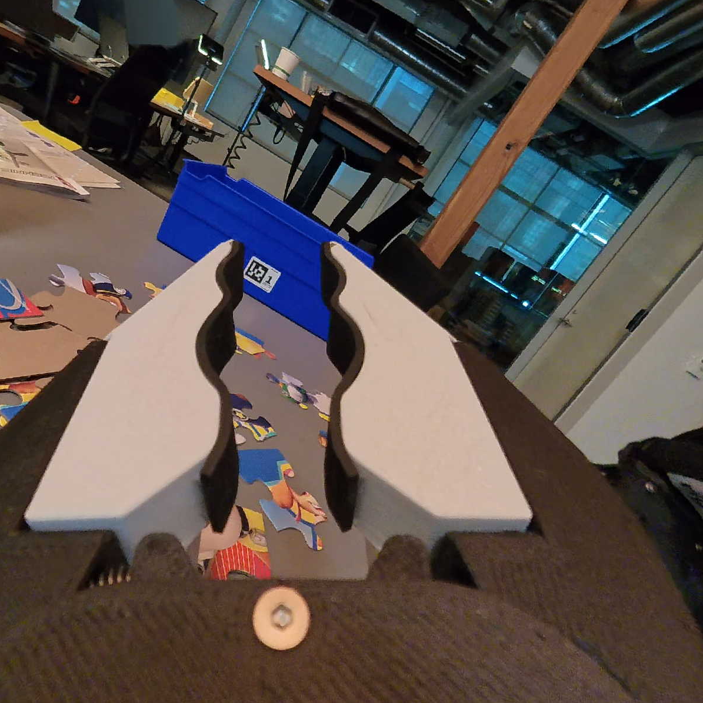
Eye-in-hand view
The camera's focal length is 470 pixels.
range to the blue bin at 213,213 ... 52 centimetres
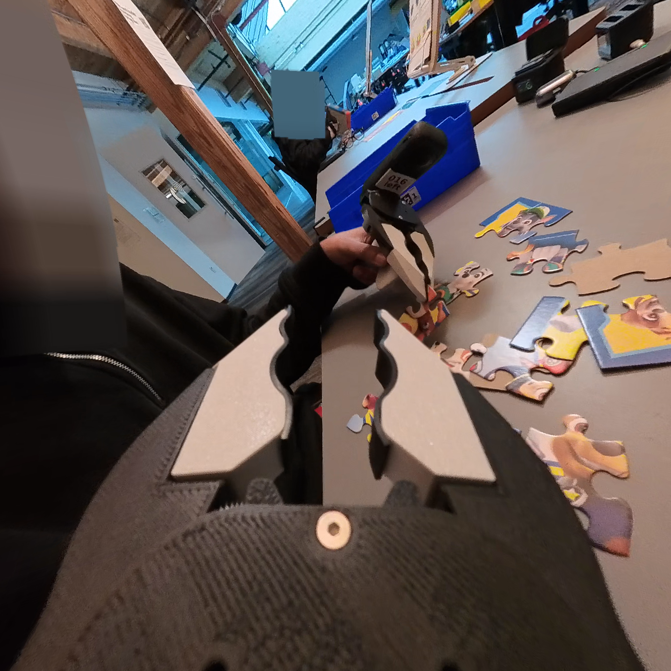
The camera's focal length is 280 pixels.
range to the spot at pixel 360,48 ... 477 centimetres
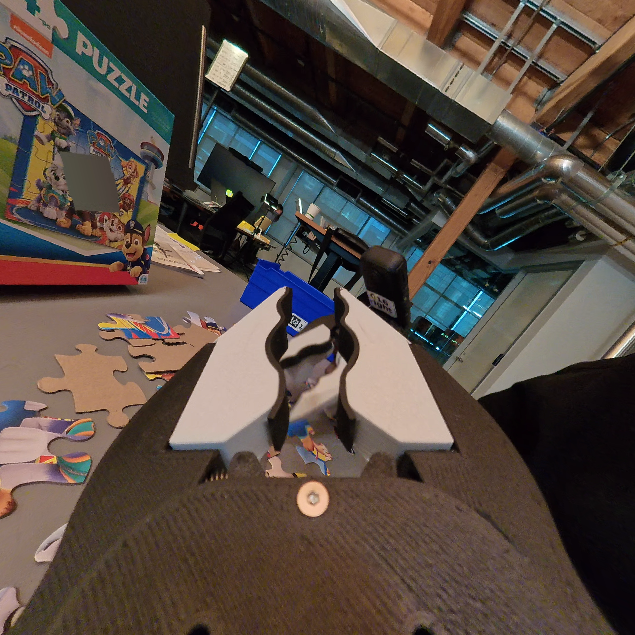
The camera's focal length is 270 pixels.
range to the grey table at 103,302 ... 29 centimetres
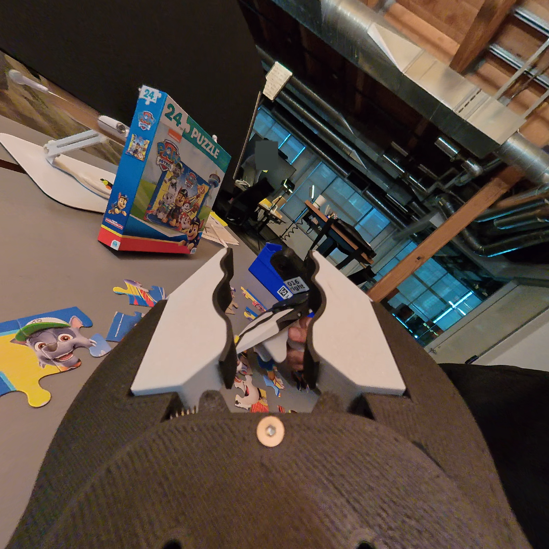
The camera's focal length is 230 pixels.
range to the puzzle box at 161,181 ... 33 centimetres
